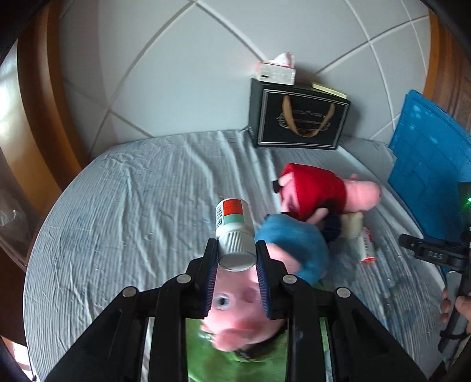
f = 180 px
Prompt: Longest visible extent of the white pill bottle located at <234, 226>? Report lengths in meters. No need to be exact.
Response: 0.05

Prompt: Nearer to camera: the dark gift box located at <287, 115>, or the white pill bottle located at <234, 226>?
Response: white pill bottle

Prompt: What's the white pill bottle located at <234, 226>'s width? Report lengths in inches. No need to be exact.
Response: 1

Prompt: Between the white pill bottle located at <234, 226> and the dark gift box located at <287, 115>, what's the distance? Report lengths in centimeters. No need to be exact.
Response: 38

